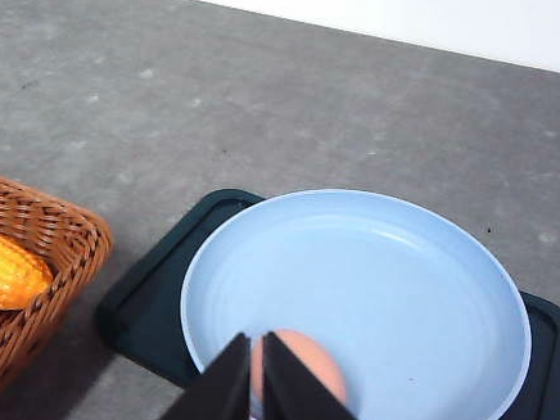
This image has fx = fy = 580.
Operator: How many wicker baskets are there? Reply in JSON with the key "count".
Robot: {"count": 1}
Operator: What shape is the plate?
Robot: Round
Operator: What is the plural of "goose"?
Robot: Geese
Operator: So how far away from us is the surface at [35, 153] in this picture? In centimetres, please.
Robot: It's 49.3 cm away.
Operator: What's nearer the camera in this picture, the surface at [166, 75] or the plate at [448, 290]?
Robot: The nearer one is the plate at [448, 290].
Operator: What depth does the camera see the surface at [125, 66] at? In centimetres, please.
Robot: Looks like 62.1 cm.
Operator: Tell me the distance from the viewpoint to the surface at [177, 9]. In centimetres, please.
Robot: Looks like 74.0 cm.
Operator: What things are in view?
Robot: A light blue plate with a pinkish-orange rounded object on it, a dark tray under the plate, a brown wicker basket with something yellow-orange in it, and a dark gripper, all at a grey surface.
